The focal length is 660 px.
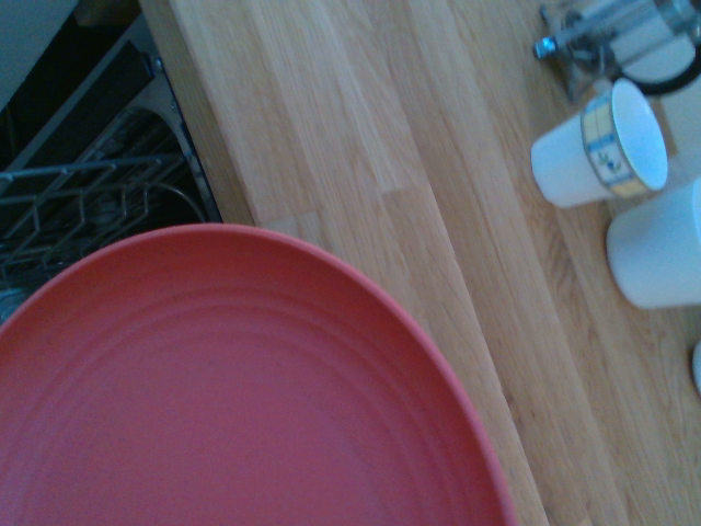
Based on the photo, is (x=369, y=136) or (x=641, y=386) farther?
(x=641, y=386)

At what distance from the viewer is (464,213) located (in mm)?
465

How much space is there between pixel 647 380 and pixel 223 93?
0.449 metres

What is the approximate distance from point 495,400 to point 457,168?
162mm

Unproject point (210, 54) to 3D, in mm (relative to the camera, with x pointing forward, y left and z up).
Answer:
(347, 73, 105)

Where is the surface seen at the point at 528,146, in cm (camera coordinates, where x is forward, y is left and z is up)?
(55.1, -14.6, 9.2)

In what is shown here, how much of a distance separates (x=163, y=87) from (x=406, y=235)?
173 millimetres

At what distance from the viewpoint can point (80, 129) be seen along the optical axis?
18.65 inches

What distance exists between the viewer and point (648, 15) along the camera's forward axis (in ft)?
1.823

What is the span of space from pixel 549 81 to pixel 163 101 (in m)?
0.362

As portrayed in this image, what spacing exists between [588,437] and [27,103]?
0.492 meters

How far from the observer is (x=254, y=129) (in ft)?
1.159

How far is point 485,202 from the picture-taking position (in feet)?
1.597

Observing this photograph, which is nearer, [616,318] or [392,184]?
[392,184]

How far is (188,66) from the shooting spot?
1.120ft

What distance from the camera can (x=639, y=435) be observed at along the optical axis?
0.550 m

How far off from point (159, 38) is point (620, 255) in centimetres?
42.5

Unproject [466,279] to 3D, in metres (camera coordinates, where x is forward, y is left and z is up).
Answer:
(0.447, -0.077, -0.015)

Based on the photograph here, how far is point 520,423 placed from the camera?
17.57 inches

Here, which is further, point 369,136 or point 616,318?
point 616,318

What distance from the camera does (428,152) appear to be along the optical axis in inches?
17.86
